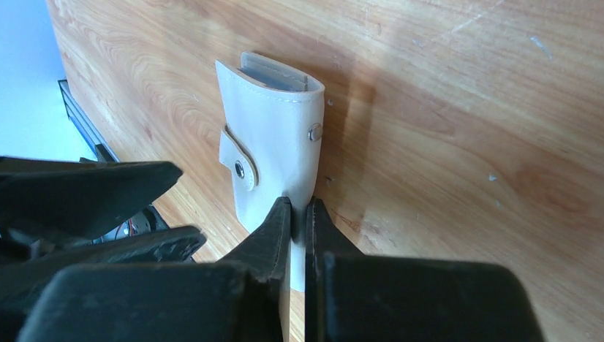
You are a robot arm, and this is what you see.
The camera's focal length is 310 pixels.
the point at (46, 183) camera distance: 14.4 cm
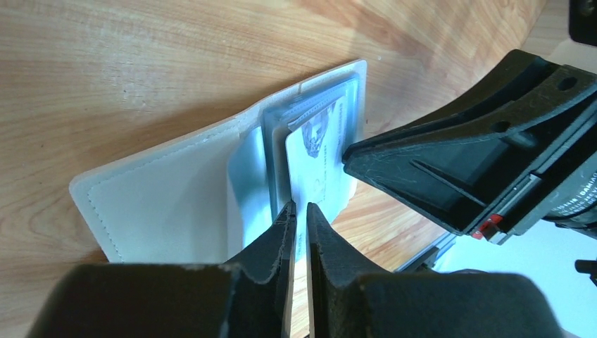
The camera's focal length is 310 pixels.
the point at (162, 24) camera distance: 9.9 cm
